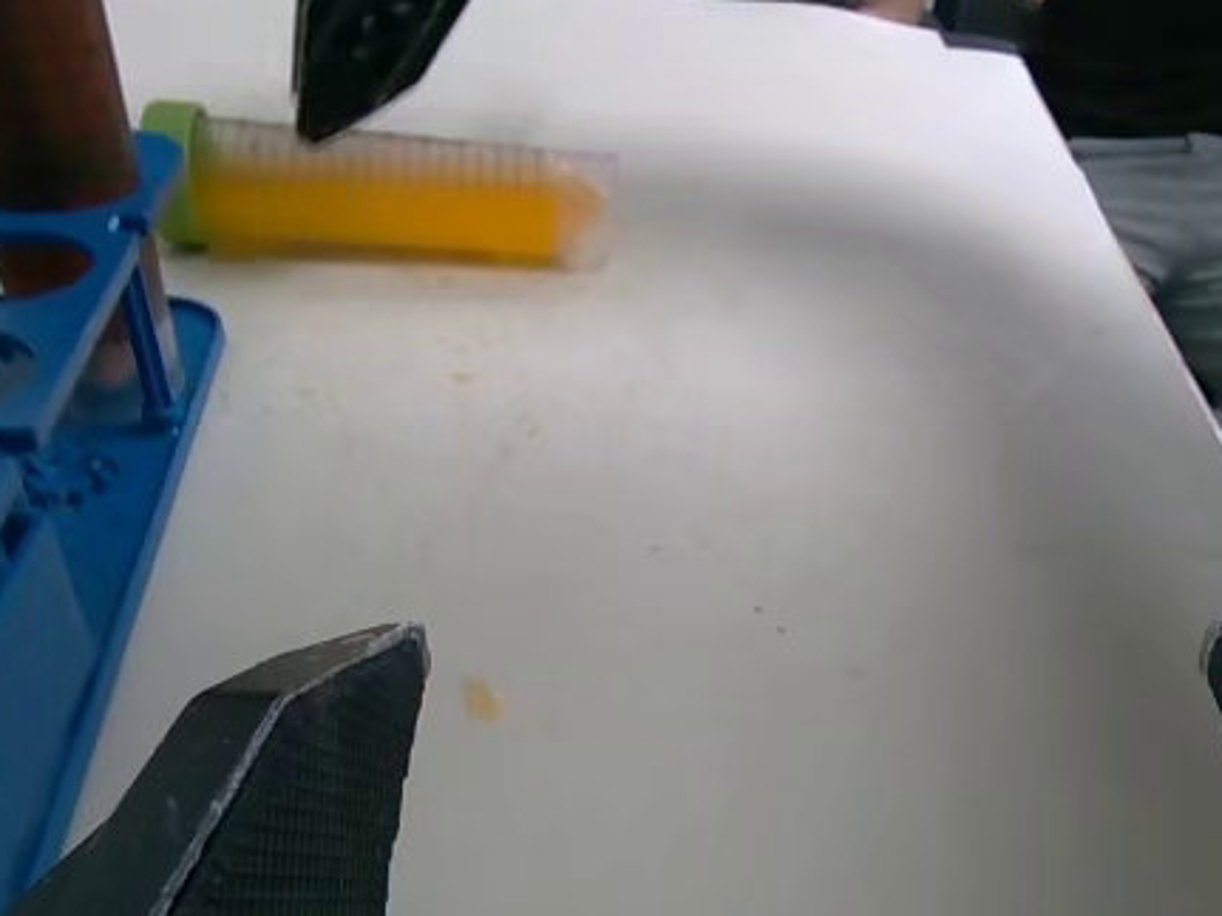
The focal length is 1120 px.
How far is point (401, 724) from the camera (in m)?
0.092
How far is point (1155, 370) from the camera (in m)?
0.297
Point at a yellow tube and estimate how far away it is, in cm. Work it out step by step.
Position in the image: (265, 191)
Opposite edges: (362, 252), (377, 134)
Apparent size = sqrt((377 - 362)^2 + (252 - 134)^2) = 119 px
Physical size: about 3.0 cm
Distance = focal length * physical size / apparent size = 1120 * 3.0 / 119 = 28.2 cm
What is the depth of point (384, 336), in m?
0.261
